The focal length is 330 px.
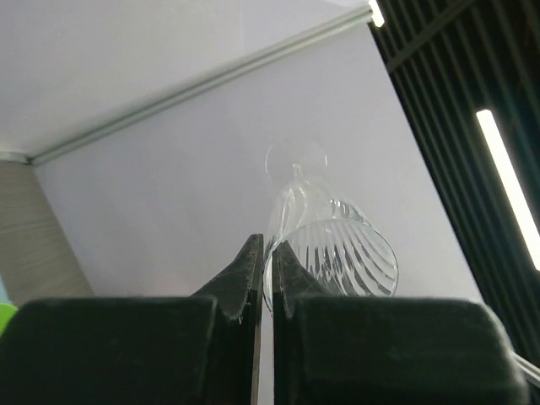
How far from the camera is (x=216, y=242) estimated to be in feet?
2.873

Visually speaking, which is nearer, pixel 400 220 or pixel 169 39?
pixel 169 39

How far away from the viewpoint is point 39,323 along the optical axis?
3.3cm

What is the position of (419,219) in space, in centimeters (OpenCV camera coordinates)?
(40.7, 4.3, 89.7)

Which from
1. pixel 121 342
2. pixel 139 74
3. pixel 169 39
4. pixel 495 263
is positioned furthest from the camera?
pixel 495 263

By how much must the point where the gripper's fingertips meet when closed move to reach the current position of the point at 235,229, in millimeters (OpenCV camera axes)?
(-89, 52, 728)

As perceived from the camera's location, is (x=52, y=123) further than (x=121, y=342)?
Yes

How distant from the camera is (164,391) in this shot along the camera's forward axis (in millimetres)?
29

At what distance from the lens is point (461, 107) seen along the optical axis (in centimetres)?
235.0

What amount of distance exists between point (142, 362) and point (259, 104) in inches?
34.66

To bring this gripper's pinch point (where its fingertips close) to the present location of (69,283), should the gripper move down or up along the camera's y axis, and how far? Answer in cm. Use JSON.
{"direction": "down", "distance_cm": 16.2}

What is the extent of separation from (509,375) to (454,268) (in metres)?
1.016

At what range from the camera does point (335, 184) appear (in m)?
0.885

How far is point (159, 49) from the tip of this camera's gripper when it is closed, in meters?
0.594

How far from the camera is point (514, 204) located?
219.6cm

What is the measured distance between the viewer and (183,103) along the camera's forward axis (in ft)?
2.808

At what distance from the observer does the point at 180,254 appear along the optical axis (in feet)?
2.856

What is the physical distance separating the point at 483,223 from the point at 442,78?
119.9cm

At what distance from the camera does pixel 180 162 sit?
86.3cm

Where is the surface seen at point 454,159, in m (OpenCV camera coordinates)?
(1.498, -0.365, 2.671)

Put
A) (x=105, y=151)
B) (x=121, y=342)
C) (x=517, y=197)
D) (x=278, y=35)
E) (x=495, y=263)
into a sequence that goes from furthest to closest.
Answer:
(x=495, y=263) > (x=517, y=197) > (x=105, y=151) > (x=278, y=35) > (x=121, y=342)

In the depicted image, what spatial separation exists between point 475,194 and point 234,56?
250.8 centimetres

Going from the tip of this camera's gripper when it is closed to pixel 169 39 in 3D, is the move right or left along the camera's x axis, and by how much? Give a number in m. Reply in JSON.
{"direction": "left", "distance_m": 0.181}

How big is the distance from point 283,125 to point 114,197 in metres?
0.480

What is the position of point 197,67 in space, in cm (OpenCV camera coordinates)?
(-17.1, -31.8, 77.0)

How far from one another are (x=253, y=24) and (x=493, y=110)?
2.063 meters

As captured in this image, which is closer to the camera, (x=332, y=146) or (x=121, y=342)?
(x=121, y=342)
